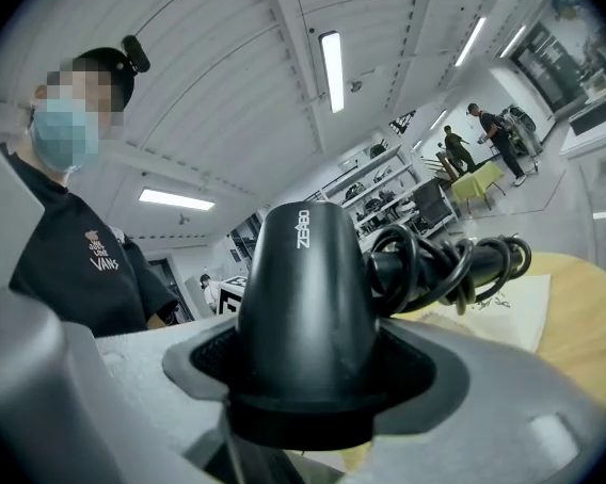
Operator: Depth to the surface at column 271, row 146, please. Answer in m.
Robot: 2.646 meters.
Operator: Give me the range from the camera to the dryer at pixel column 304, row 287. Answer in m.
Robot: 0.071 meters.
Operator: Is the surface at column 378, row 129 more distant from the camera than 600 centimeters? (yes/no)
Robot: No.
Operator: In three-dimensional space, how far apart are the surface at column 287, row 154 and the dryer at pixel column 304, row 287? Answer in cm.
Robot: 356.5 centimeters.
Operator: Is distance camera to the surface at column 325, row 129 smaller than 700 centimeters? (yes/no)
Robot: Yes.
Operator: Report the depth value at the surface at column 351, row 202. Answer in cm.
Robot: 281.0 centimeters.
